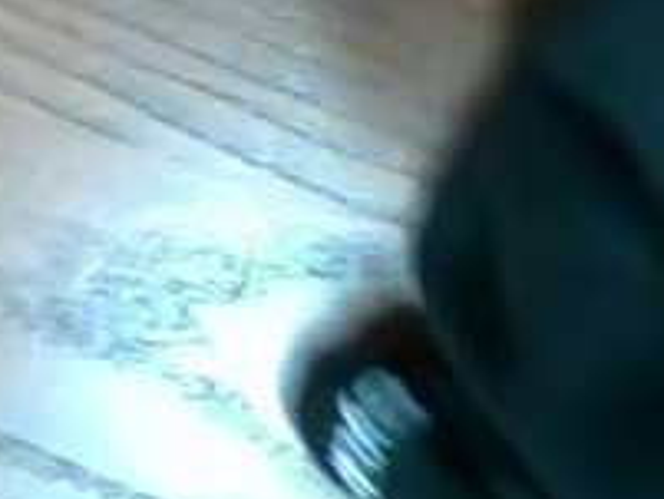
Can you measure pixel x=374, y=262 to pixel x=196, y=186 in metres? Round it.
0.04 m
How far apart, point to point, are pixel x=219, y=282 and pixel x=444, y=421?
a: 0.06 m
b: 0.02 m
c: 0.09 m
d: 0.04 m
a
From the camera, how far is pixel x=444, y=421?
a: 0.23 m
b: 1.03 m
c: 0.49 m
a
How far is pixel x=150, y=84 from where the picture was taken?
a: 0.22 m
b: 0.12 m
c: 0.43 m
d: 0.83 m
a
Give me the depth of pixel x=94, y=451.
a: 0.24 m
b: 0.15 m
a
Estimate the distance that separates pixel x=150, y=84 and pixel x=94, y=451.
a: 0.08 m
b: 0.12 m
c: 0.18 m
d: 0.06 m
a
